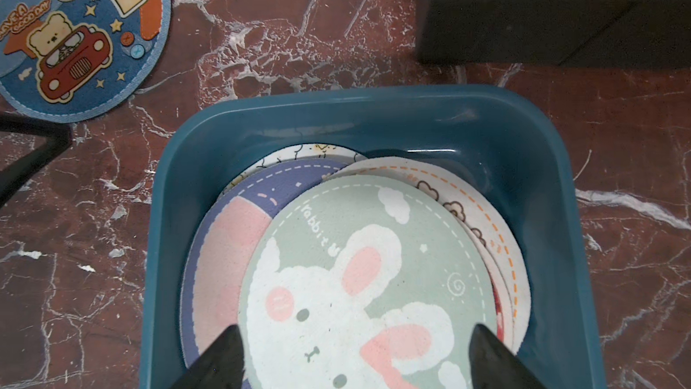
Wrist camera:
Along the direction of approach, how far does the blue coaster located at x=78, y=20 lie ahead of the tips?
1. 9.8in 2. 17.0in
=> 1
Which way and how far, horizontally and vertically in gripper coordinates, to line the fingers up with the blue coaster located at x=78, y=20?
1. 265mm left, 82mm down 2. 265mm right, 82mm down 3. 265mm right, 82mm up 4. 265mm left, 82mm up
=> 4
